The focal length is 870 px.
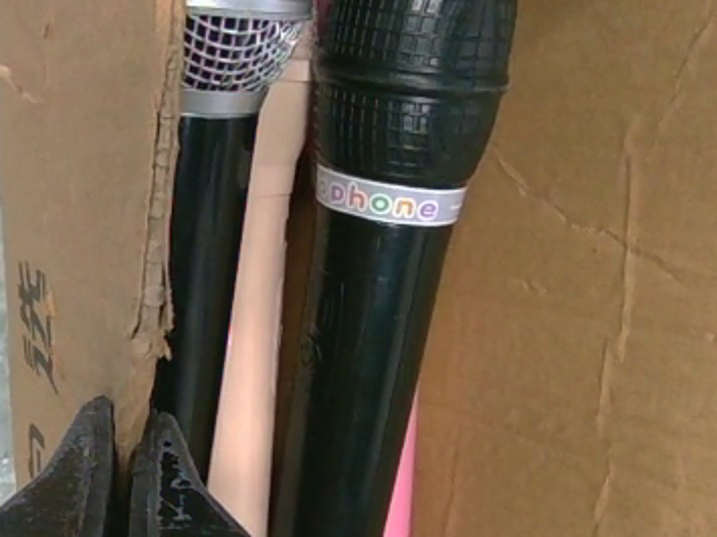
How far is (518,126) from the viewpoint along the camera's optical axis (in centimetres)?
25.4

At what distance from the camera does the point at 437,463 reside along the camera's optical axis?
0.29 metres

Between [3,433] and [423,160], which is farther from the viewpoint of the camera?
[3,433]

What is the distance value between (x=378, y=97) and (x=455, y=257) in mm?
78

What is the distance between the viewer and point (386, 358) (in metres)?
0.23

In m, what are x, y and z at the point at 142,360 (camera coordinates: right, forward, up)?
(-0.032, 0.125, -0.013)

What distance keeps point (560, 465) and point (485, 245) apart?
6.5cm

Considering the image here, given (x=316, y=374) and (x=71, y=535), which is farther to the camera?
(x=316, y=374)

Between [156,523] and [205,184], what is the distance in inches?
4.39

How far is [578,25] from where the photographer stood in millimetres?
236

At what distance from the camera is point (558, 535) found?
0.26 meters

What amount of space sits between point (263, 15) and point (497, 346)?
131 millimetres

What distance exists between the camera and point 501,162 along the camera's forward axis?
10.21 inches

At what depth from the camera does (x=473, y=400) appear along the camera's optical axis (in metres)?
0.28

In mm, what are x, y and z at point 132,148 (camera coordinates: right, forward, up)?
(-33, 126, 18)

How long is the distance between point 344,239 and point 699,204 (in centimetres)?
8.1

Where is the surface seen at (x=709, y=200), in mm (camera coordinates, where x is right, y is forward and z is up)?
(78, 220, 15)

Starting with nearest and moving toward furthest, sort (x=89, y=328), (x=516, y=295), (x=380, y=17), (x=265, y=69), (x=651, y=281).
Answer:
(x=89, y=328) < (x=265, y=69) < (x=380, y=17) < (x=651, y=281) < (x=516, y=295)

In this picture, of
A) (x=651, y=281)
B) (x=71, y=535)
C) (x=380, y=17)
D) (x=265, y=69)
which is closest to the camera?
(x=71, y=535)

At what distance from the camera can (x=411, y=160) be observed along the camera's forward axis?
0.706 ft

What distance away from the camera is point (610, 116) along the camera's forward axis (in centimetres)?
23.4

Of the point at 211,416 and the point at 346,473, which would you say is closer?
the point at 211,416

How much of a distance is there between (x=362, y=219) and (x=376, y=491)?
0.08 meters
